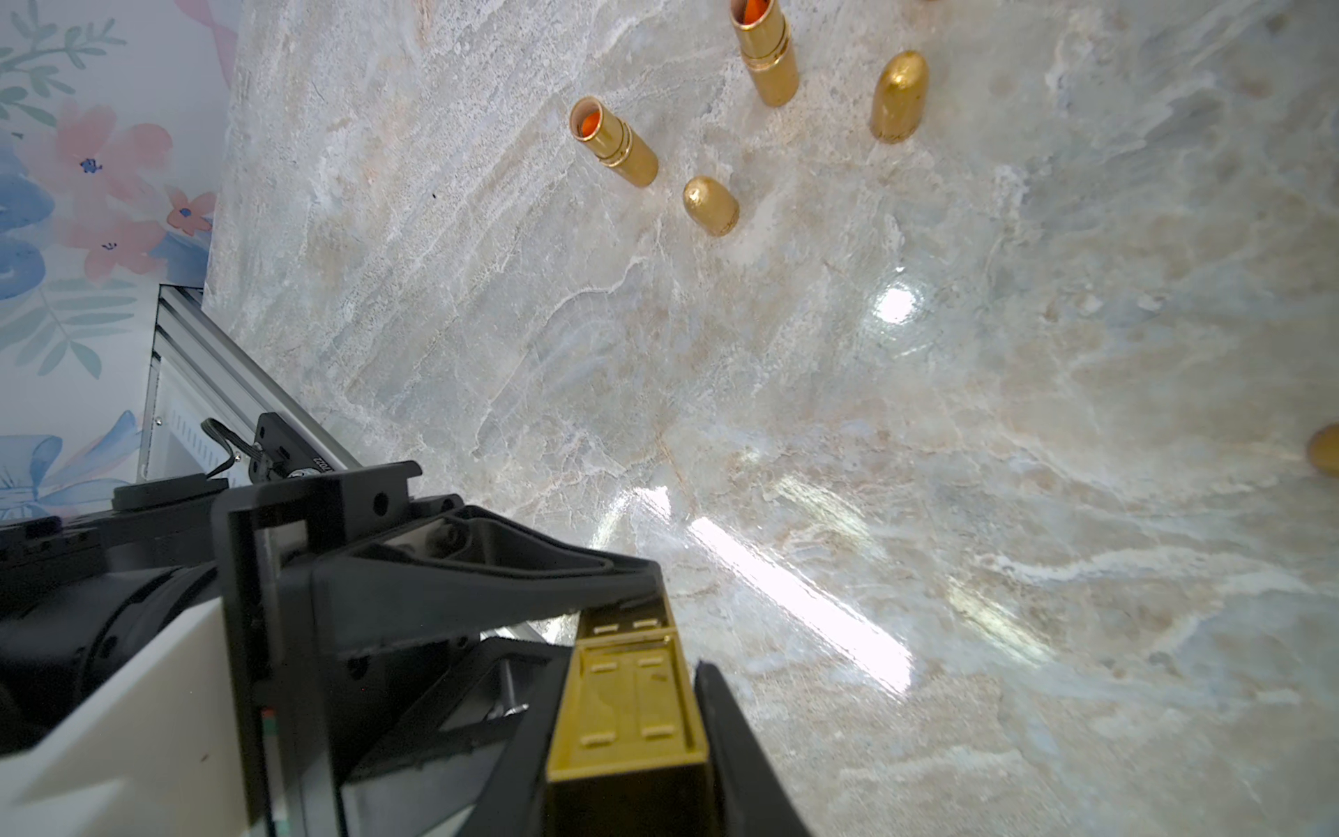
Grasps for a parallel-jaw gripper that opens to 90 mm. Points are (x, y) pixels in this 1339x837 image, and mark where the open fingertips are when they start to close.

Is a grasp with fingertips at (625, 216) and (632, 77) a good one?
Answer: Yes

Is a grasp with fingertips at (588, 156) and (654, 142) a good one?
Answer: Yes

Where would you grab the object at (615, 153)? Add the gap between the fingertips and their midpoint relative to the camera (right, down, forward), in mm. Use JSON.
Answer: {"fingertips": [[596, 189], [644, 105]], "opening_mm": 40, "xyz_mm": [-10, -120, 223]}

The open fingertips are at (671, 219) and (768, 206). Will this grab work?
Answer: Yes

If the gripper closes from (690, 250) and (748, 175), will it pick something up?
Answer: Yes

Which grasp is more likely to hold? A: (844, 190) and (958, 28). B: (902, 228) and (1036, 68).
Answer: A

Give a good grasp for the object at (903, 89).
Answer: [[845, 117], [952, 107]]

